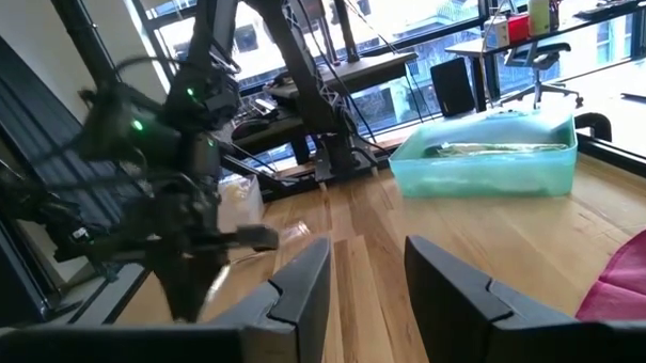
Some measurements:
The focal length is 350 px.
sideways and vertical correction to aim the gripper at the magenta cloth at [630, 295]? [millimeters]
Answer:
Right 233 millimeters and down 130 millimeters.
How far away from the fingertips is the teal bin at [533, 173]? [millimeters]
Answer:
418 millimeters.
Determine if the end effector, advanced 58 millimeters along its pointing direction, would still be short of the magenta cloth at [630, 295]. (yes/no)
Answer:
Yes.
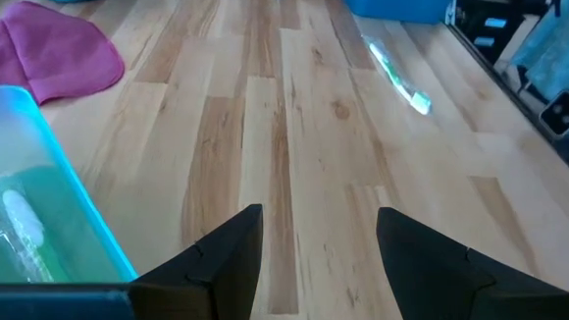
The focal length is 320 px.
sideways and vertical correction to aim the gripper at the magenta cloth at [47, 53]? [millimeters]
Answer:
Left 284 millimeters and up 58 millimeters.
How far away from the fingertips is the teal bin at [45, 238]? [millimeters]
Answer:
210 millimeters.
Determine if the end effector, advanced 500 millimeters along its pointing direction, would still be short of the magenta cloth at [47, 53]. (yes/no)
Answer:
No.
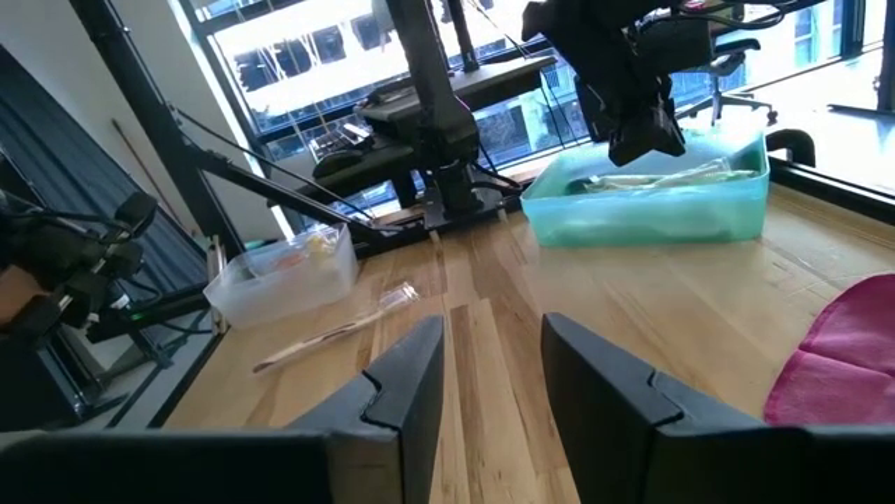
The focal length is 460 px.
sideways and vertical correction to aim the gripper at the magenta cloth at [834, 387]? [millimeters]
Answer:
Right 222 millimeters and down 120 millimeters.
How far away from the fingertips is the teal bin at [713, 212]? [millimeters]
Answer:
418 millimeters.
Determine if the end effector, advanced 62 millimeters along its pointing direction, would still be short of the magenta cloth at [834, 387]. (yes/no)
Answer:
Yes.
